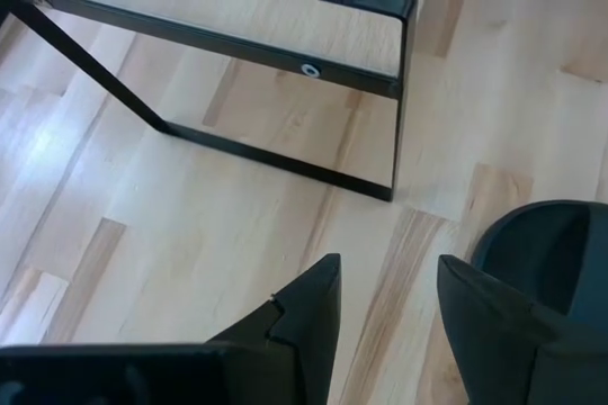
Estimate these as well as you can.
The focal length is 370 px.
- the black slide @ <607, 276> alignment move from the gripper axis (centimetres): right 12.8 and down 4.9
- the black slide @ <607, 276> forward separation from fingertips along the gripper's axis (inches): 3.1
